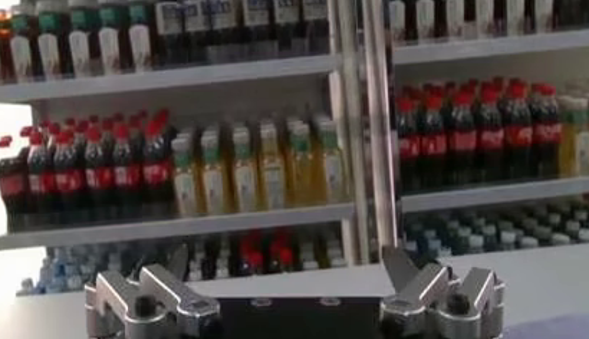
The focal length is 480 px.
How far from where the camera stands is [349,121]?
117.6 centimetres

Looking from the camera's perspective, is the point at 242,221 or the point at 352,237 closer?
the point at 242,221

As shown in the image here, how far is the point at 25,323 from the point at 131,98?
3.204ft

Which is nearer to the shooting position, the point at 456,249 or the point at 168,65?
the point at 168,65

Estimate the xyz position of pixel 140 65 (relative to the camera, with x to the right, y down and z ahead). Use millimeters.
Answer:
(-377, -253, 1116)

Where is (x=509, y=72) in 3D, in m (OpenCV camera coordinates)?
(0.675, -0.308, 1.533)

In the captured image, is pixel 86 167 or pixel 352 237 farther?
pixel 352 237

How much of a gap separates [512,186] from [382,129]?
15.18 inches

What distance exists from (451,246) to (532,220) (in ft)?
0.871

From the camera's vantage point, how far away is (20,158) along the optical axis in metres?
1.113

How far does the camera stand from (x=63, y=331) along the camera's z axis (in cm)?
52.4

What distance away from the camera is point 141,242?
138.0cm

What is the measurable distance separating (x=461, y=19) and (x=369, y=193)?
0.491 metres

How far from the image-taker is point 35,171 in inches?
43.39

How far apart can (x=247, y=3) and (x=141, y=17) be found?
0.260m

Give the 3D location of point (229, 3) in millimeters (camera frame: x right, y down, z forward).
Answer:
(-158, -399, 1109)

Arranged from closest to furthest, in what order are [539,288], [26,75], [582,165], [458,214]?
[539,288]
[26,75]
[582,165]
[458,214]

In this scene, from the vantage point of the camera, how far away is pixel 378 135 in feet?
3.461

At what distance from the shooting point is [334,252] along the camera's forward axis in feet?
4.173

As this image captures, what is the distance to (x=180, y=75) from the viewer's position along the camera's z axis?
109.9 cm

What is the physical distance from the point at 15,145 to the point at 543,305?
1.185 meters

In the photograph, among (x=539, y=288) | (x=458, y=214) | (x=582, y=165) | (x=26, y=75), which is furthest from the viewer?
(x=458, y=214)

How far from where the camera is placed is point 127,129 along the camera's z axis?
3.751 ft
